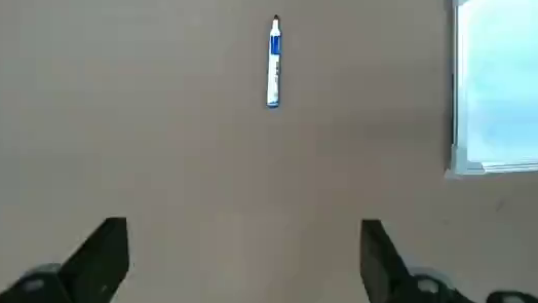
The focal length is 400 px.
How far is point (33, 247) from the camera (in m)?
0.658
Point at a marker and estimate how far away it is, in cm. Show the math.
Pixel: (276, 36)
Edges: (272, 107), (275, 16)
Span in pixels = sqrt((275 - 272)^2 + (107 - 16)^2) = 91 px
Real span: about 13.6 cm
Distance = focal length * real span / span in pixels = 400 * 13.6 / 91 = 59.8 cm
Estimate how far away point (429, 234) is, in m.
0.623
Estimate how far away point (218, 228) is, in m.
0.638
